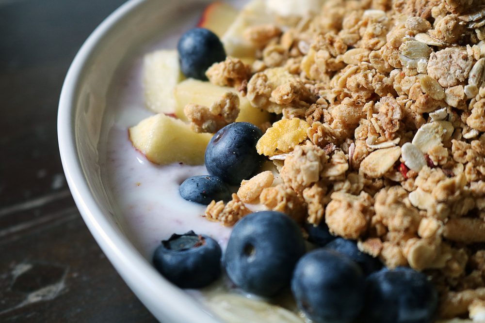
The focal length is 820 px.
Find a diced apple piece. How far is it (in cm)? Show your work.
Position in the image: (212, 96)
Edges: (175, 89), (268, 115)
Size in the image = √((268 − 175)² + (115 − 89)²) = 97 px
Actual size ≈ 2.4 cm
Distance = focal length × actual size ÷ size in the image = 820 × 2.4 ÷ 97 = 20.3 cm
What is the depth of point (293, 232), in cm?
15.6
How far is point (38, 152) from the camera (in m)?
0.25
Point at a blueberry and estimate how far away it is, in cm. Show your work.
Position in the image: (263, 253)
Edges: (246, 290), (282, 213)
Size in the image = √((282 − 246)² + (290 − 213)²) = 85 px
Actual size ≈ 1.6 cm
Distance = focal length × actual size ÷ size in the image = 820 × 1.6 ÷ 85 = 15.4 cm
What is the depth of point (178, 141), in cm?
18.8
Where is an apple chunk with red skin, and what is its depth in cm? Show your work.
Position in the image: (168, 140)
Edges: (128, 130), (205, 149)
Size in the image = √((205 − 128)² + (149 − 130)²) = 79 px
Actual size ≈ 1.8 cm
Distance = focal length × actual size ÷ size in the image = 820 × 1.8 ÷ 79 = 18.7 cm
